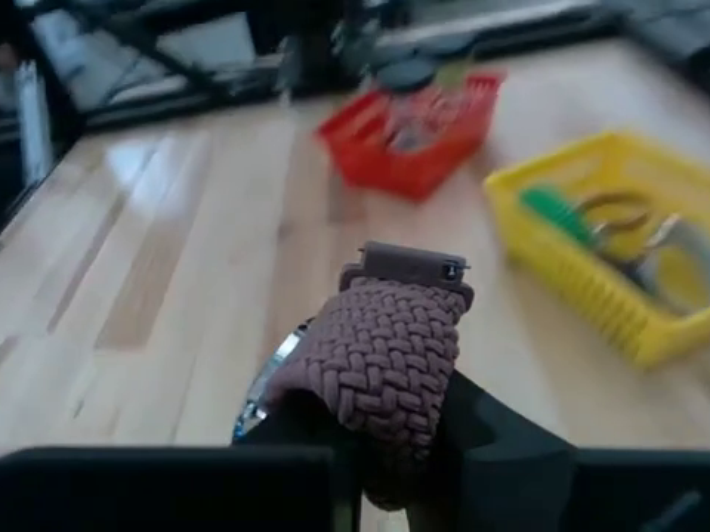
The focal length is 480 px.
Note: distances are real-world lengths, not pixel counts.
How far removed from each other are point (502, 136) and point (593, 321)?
9.57 inches

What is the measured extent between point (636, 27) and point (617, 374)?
0.486m

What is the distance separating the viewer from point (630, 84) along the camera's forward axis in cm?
51.0

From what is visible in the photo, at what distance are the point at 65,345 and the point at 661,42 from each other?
656 millimetres

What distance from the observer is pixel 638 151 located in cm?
33.9

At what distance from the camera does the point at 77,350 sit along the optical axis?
35.2 centimetres

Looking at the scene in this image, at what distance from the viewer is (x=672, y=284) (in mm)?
304

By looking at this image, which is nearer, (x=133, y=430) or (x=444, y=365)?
(x=444, y=365)

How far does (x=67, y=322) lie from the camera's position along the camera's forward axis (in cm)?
37.7

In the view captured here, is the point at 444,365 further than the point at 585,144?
No

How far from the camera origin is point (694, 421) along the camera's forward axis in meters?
0.247

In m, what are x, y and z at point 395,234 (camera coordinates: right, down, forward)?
(0.032, -0.026, 0.394)

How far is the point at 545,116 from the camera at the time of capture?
494mm

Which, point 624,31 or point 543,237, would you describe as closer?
point 543,237

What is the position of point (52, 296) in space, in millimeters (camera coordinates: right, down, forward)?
(-266, 27, 407)

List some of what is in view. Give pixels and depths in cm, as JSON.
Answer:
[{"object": "wristwatch", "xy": [373, 362], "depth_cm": 7.3}]

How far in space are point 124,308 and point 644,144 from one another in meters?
0.401

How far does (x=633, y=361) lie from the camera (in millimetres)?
274
